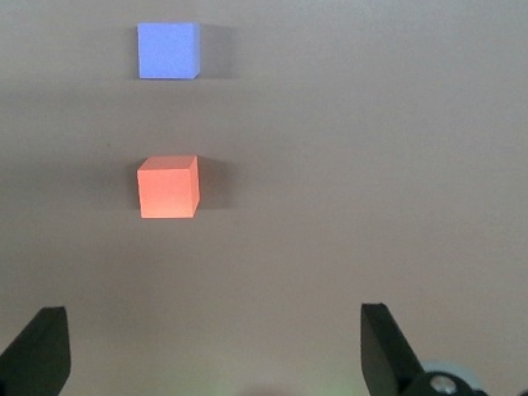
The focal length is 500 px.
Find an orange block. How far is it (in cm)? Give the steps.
Location: (169, 178)
Opposite edges: (167, 157), (169, 217)
Apparent size = √((169 - 167)² + (217 - 157)²) = 60 px
Actual size ≈ 7.2 cm
Distance from the camera = focal length × actual size / apparent size = 500 × 7.2 / 60 = 60.0 cm
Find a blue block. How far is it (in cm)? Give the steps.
Location: (169, 46)
Opposite edges: (139, 51), (199, 51)
Apparent size = 199 - 139 = 60 px
Actual size ≈ 6.6 cm
Distance from the camera = focal length × actual size / apparent size = 500 × 6.6 / 60 = 55.0 cm
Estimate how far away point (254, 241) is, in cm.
65.5
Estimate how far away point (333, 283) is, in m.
0.664
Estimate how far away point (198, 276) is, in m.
0.671
